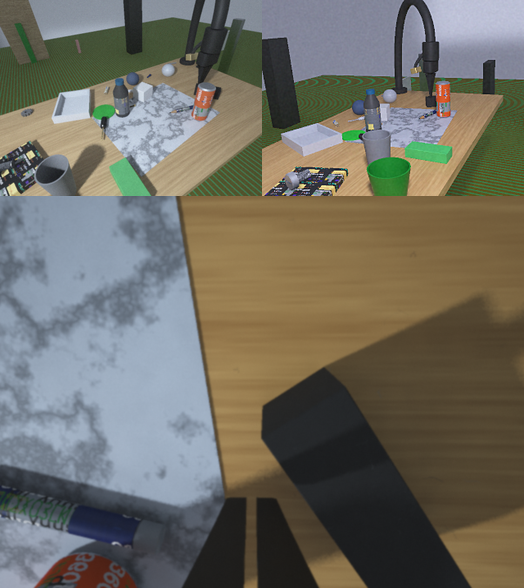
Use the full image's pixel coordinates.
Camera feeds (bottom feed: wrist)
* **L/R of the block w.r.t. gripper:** right
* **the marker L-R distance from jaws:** left by 9.1 centimetres
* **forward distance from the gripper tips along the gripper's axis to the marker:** 3.9 centimetres
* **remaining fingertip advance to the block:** 0.6 centimetres
